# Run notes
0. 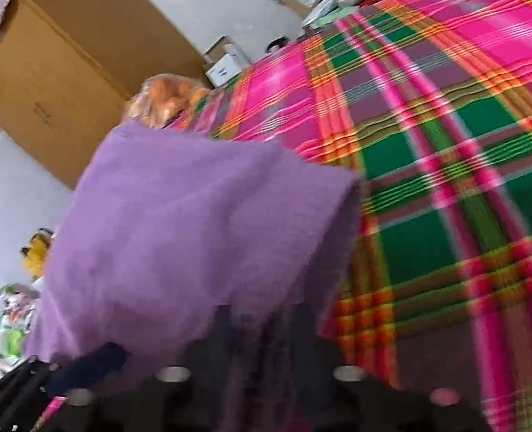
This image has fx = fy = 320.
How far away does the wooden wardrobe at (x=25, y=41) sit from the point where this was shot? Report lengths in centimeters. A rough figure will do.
76 centimeters
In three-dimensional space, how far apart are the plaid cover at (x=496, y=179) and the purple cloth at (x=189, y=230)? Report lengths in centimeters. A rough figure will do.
16 centimeters
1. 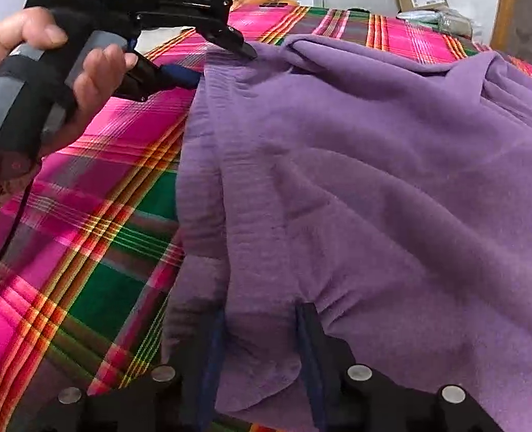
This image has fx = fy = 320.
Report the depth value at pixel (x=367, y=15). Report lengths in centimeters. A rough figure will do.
46 centimeters
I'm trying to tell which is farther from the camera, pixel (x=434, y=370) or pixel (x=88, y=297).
pixel (x=88, y=297)
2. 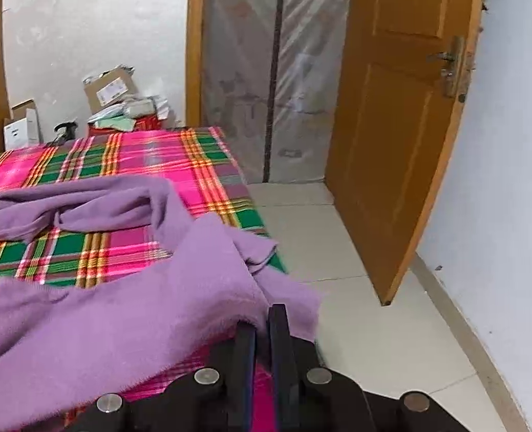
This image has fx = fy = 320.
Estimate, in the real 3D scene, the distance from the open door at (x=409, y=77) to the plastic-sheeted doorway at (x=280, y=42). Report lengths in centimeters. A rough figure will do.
82 centimeters
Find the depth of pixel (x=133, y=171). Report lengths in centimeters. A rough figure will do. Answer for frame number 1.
21 centimeters
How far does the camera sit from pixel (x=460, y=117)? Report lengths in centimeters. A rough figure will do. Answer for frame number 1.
18 centimeters
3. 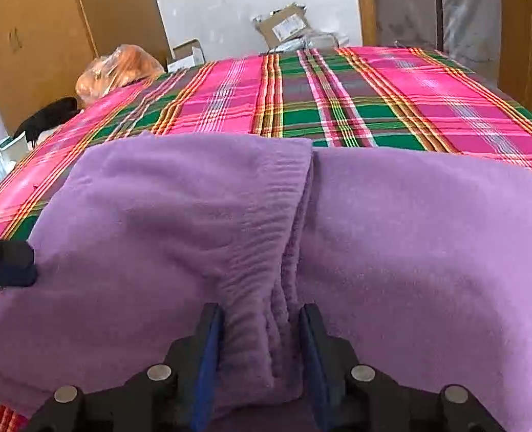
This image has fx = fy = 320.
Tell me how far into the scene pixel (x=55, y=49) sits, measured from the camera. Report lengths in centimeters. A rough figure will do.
90 centimeters
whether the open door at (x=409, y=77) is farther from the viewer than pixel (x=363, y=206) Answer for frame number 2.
no
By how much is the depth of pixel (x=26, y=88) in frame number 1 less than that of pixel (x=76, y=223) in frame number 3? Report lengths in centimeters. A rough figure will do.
8 centimeters
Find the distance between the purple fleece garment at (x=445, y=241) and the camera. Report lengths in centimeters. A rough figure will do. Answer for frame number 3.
13 centimeters
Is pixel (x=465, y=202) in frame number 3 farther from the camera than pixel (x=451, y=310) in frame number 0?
yes
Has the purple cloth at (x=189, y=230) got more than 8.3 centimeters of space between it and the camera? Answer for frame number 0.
yes
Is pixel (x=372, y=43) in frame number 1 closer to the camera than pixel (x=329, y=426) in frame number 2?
no
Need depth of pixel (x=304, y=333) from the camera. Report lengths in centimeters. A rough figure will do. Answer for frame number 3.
10 centimeters
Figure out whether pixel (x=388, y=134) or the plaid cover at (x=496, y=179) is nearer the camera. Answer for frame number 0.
the plaid cover at (x=496, y=179)
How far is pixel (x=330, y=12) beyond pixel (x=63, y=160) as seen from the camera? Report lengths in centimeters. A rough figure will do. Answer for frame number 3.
81 centimeters
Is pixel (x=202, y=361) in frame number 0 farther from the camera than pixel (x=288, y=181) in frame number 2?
no
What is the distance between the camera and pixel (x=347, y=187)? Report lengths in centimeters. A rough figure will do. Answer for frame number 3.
17 centimeters
